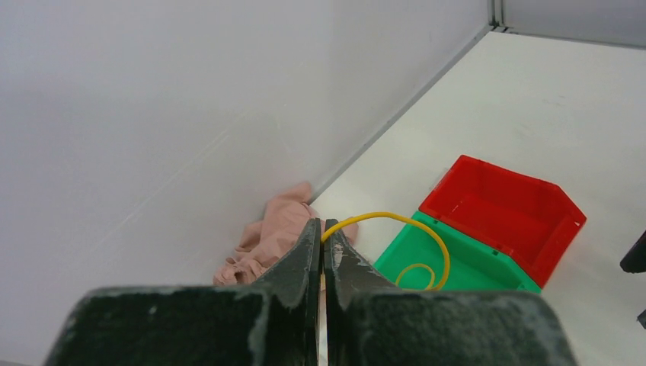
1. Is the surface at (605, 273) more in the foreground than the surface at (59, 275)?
yes
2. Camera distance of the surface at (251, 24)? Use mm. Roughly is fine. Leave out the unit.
502
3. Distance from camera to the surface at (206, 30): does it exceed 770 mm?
no
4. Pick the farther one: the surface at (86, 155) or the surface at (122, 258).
surface at (122, 258)
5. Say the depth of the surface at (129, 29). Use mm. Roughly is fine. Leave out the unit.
418
